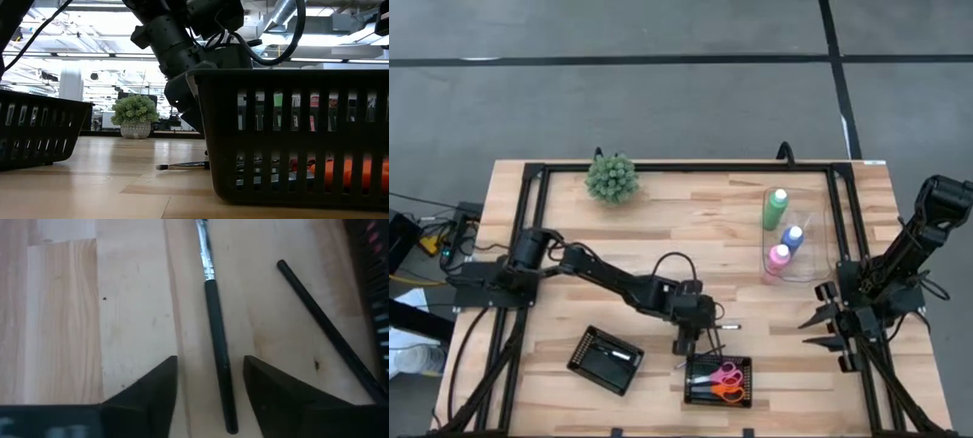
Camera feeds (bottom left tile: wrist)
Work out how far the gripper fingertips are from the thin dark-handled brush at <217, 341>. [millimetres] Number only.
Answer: 18
